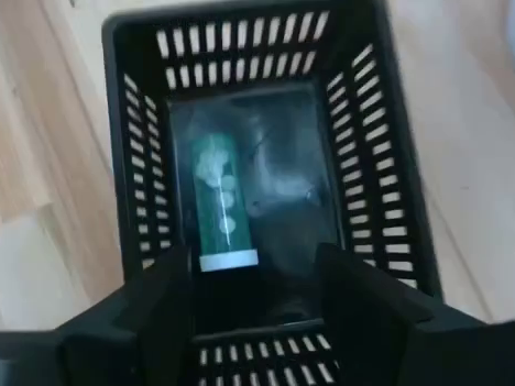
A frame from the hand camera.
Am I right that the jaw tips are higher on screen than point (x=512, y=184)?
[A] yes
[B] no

[B] no

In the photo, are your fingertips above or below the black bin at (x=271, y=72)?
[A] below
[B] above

[A] below

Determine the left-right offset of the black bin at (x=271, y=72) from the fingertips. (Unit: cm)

Right: 1.6cm.

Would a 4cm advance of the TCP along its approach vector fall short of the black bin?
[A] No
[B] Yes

[B] Yes

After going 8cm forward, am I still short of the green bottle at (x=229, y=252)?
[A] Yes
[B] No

[B] No

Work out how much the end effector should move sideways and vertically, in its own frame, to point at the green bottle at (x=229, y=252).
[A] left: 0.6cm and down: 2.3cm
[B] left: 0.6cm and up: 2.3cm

[A] left: 0.6cm and down: 2.3cm

